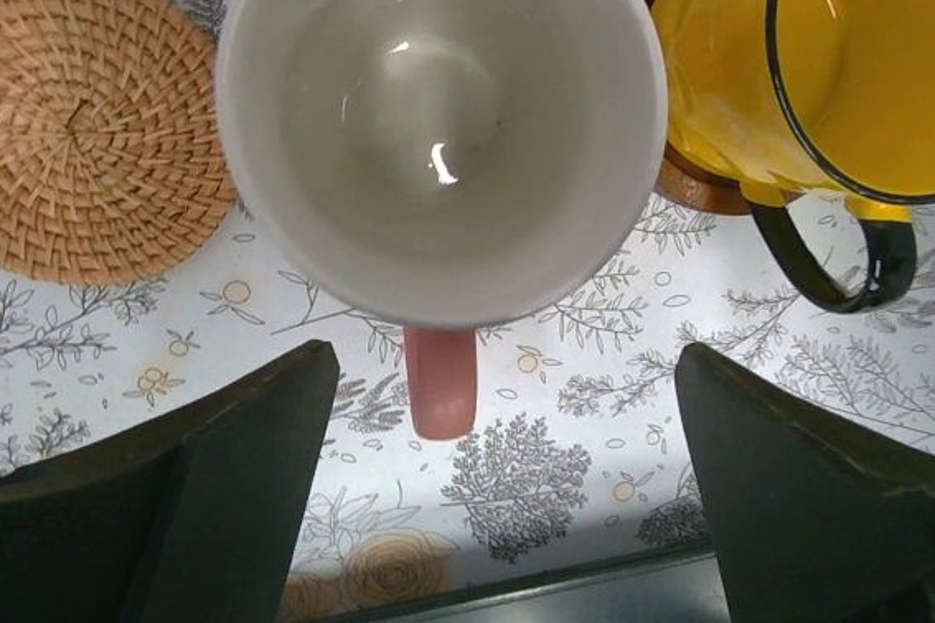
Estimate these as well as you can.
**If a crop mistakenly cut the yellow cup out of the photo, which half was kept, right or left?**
left

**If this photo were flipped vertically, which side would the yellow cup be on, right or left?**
right

